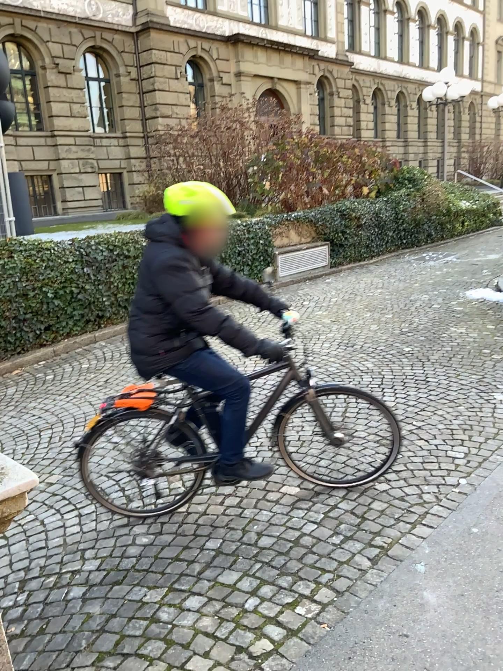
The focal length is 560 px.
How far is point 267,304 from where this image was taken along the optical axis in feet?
9.94

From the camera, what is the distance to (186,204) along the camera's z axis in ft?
8.05

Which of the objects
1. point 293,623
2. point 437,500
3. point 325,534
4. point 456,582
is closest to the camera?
point 293,623

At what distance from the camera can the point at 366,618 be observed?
2.19 meters

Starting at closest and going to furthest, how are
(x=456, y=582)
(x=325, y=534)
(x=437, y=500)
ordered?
(x=456, y=582)
(x=325, y=534)
(x=437, y=500)

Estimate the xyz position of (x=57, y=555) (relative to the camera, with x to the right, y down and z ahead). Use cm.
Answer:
(-101, 119, 290)

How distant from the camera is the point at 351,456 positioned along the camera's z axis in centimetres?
365

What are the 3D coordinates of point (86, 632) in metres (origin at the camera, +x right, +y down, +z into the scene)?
(-0.68, 1.25, 2.30)

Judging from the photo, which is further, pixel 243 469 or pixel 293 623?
pixel 243 469

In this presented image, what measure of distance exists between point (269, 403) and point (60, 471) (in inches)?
73.4

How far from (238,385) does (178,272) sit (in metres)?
0.65

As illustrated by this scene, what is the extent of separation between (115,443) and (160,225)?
204cm

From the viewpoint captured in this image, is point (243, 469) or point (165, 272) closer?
point (165, 272)

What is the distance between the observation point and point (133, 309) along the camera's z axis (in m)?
2.61

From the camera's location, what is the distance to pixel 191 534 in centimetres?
292

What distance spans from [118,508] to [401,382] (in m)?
2.74

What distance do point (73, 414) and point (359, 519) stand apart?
9.59 feet

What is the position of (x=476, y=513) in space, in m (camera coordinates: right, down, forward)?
(1.17, 0.96, 2.88)

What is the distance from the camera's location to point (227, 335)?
2568 mm

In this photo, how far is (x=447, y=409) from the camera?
430 centimetres

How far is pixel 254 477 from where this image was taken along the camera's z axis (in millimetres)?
2943

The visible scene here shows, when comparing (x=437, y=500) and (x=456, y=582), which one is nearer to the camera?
(x=456, y=582)

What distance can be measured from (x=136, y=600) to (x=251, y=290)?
1617 millimetres
